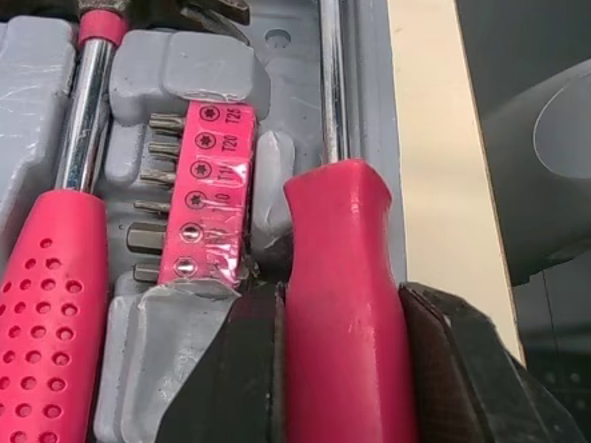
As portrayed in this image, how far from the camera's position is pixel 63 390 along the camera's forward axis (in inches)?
3.71

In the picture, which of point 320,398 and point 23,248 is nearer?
point 320,398

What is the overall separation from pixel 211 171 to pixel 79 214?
1.16 inches

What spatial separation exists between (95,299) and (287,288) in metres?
0.04

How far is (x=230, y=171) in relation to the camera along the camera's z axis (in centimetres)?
11.9

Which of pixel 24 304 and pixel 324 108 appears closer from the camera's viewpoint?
pixel 24 304

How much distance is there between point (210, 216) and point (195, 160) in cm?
1.4

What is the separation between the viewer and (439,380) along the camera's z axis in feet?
0.24

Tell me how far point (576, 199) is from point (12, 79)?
22.9cm

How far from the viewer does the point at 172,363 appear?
9.8 centimetres

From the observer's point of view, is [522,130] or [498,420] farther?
[522,130]

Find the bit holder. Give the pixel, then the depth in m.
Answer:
(202,194), 0.116 m

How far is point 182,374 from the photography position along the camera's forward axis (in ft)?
0.32

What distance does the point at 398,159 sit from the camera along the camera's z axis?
0.401ft

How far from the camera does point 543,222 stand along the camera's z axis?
25.5 centimetres

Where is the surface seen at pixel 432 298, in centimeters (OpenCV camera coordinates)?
(2.3, 1.3, 8.6)

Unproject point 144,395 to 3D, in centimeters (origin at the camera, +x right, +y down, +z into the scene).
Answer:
(-2.8, 3.2, 9.5)

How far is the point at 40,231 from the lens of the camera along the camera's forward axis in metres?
0.11

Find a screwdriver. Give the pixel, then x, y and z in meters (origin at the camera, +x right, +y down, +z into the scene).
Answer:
(352, 234), at (0.010, 0.002, 0.089)
